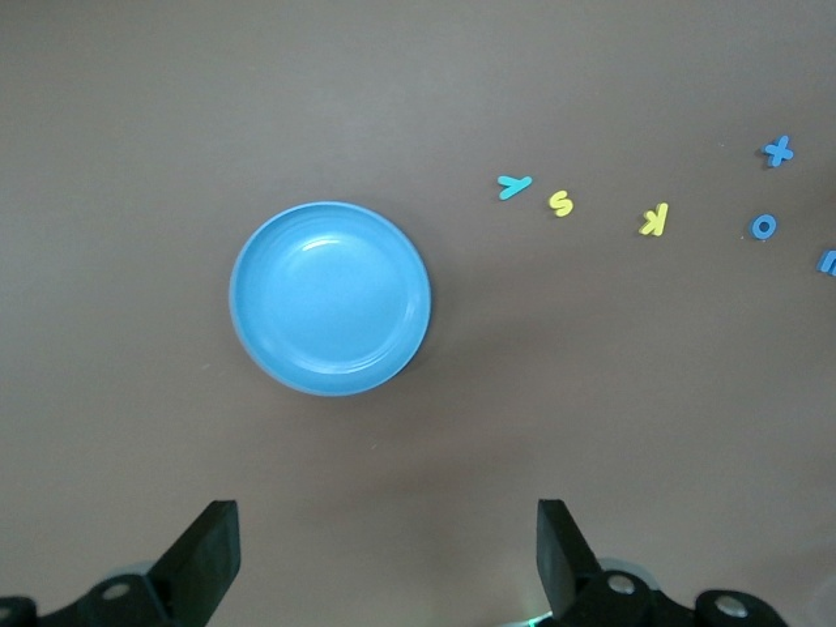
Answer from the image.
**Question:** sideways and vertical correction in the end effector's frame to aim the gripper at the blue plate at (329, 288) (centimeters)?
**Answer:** 8.5 left, 6.3 up

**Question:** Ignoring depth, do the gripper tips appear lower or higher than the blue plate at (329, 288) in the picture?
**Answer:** lower

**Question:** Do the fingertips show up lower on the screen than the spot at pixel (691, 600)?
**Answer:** no

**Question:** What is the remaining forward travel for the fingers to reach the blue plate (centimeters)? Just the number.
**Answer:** 36.3

